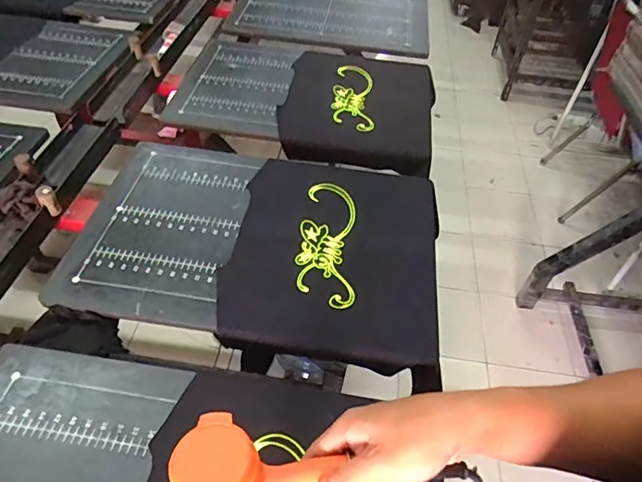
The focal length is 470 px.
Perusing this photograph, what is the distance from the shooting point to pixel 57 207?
2.653 feet

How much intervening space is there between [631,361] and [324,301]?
1871 mm

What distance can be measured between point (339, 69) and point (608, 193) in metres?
1.548

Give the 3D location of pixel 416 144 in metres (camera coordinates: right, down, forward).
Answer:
(0.220, -0.222, 1.080)

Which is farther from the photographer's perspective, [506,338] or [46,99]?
[506,338]

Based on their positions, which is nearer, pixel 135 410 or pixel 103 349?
pixel 135 410

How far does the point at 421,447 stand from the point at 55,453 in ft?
1.518

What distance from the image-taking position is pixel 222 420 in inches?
14.32

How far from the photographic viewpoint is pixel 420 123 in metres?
1.101

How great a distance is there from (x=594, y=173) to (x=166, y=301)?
2520 millimetres

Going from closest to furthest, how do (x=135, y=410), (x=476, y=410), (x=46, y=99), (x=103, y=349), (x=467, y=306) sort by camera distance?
(x=476, y=410) < (x=135, y=410) < (x=103, y=349) < (x=46, y=99) < (x=467, y=306)

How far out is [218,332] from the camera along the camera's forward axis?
70.4 cm

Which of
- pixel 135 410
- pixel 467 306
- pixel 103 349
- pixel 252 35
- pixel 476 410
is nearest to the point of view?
pixel 476 410

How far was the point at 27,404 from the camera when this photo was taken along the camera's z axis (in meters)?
0.599

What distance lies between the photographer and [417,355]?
2.260ft

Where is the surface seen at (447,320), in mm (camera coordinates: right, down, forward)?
(544, 344, 2023)

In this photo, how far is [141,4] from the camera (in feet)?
4.946

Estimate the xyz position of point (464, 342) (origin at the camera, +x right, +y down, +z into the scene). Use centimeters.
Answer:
(62.4, 44.2, 204.4)

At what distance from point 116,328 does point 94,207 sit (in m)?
0.276

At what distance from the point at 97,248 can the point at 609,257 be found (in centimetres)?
210.8

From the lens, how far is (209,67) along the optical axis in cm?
122.4

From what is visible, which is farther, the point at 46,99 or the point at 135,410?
the point at 46,99

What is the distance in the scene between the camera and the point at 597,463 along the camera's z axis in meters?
0.386
